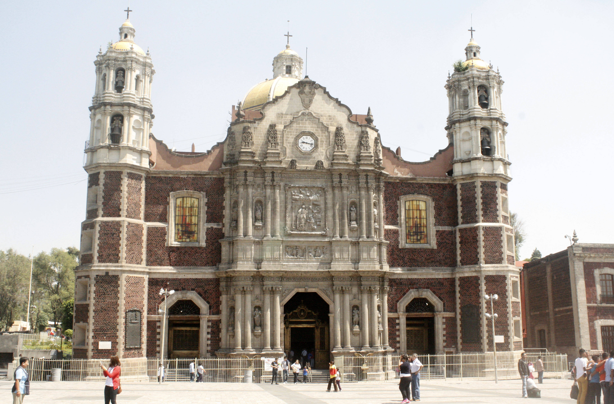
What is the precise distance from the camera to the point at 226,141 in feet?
127

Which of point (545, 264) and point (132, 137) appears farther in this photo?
point (545, 264)

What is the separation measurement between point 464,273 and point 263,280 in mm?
11641

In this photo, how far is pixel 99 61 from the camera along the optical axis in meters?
38.5

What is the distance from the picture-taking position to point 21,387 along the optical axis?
1742 centimetres

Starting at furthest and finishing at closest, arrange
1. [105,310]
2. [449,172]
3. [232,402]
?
[449,172] > [105,310] > [232,402]

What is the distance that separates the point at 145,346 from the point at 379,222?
14.7 m

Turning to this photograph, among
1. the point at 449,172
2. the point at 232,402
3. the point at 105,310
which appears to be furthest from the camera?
the point at 449,172

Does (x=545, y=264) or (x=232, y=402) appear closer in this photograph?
(x=232, y=402)

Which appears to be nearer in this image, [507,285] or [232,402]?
[232,402]

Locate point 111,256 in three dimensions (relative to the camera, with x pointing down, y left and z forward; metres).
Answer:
(2.88, 10.40, 34.97)

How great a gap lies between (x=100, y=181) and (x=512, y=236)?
24.0 m

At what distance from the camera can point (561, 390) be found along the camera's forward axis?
2769 cm

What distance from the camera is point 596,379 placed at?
640 inches

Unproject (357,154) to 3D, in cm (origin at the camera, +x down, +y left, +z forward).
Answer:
(-276, -292, 3828)

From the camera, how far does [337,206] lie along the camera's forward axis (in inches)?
1468

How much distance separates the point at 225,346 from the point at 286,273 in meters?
5.15

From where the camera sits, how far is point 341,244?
121ft

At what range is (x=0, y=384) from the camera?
98.6 feet

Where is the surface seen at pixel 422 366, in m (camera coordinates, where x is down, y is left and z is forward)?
(9.20, -6.49, 36.84)

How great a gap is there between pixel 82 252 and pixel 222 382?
10532 millimetres

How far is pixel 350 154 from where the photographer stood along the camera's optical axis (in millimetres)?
38312

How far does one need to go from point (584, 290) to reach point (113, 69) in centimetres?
3137
